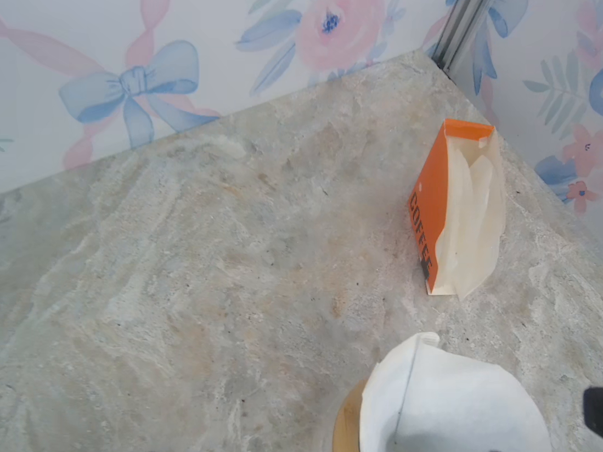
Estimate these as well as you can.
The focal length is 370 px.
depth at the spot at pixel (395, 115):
55.9 cm
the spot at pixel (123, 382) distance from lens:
34.1 cm
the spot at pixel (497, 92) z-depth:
62.3 cm
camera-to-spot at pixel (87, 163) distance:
45.5 cm
